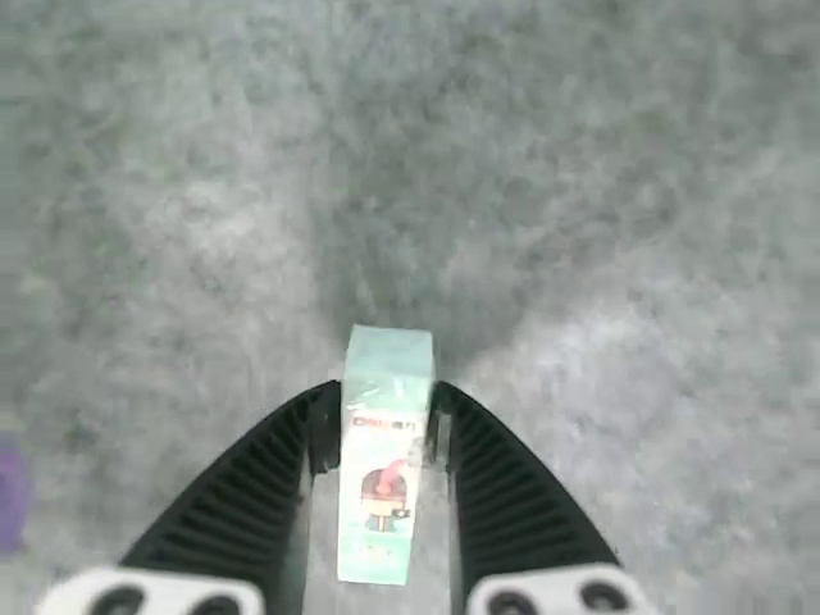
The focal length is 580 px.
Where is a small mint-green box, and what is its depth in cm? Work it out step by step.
Location: (379, 501)
Opposite edges: (341, 451), (420, 460)
Apparent span = √((420 − 341)² + (460 − 451)²) = 80 px
Actual span ≈ 1.7 cm
Distance = focal length × actual span ÷ apparent span = 580 × 1.7 ÷ 80 = 12.3 cm
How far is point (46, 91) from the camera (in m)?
0.102
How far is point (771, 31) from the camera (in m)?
0.102
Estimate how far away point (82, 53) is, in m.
0.099
